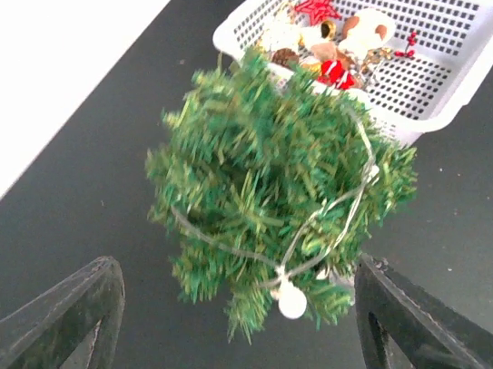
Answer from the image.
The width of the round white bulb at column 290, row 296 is 1.5 cm.
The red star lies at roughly 62.5 cm from the camera.
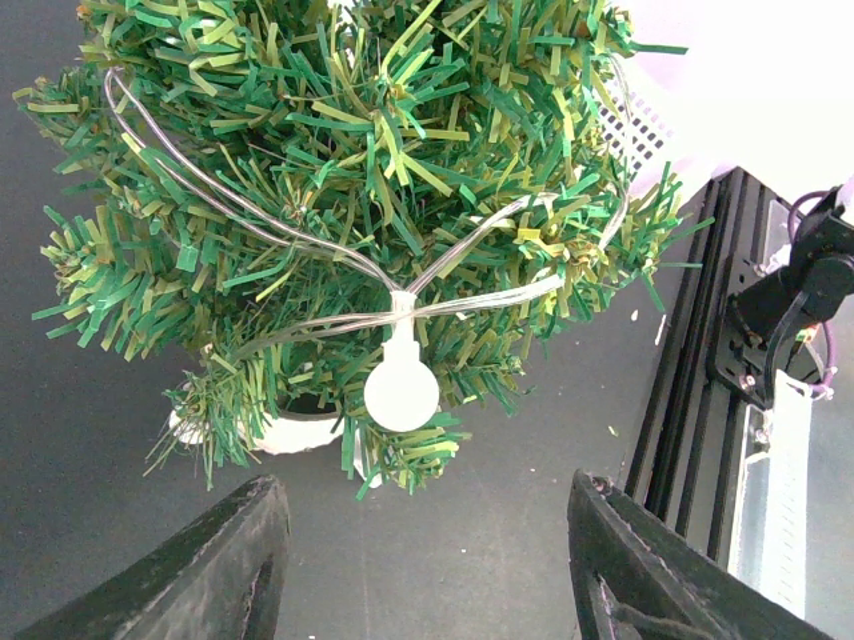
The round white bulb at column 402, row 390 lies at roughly 10.8 cm from the camera.
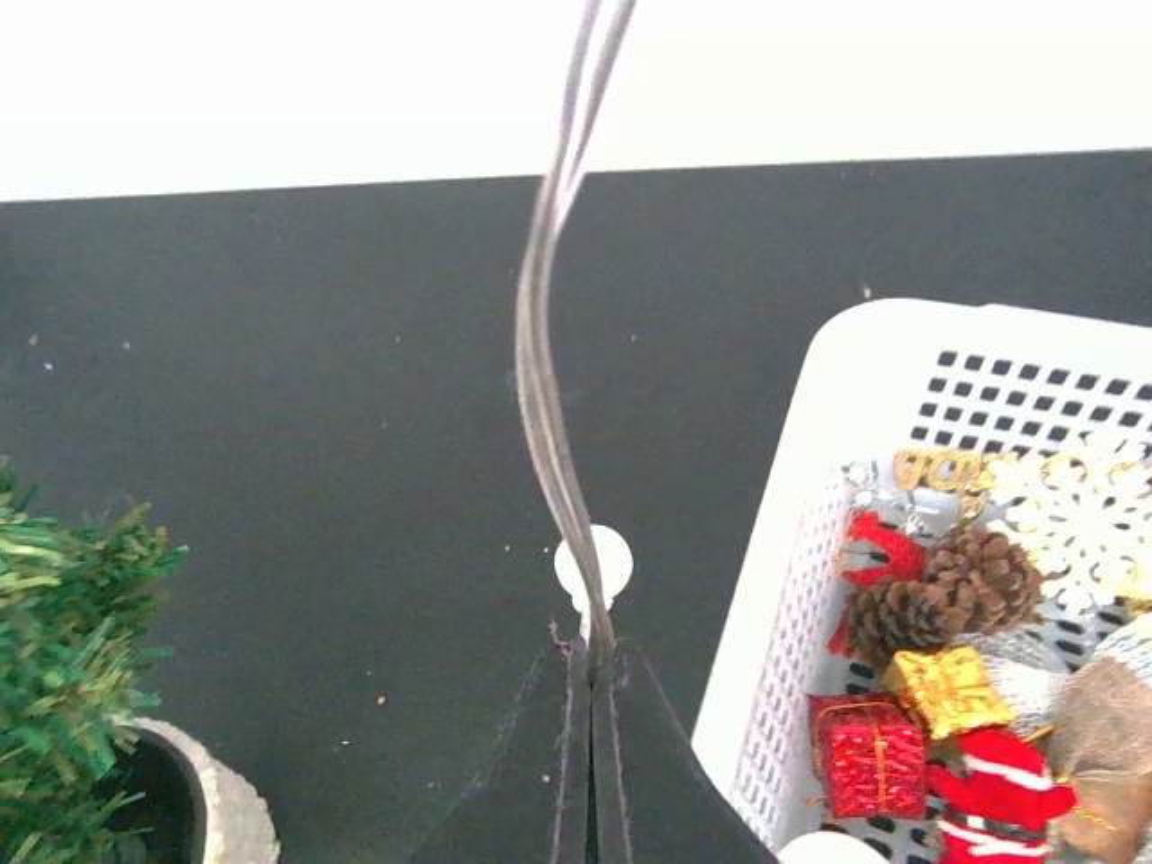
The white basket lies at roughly 30.4 cm from the camera.
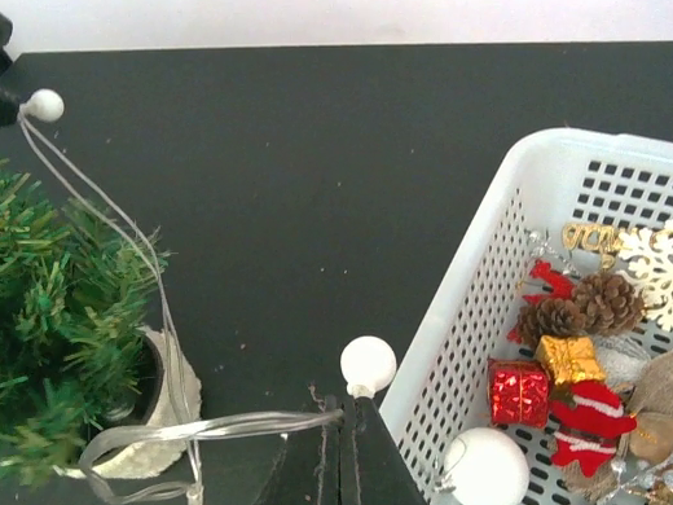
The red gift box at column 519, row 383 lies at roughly 31.3 cm from the camera.
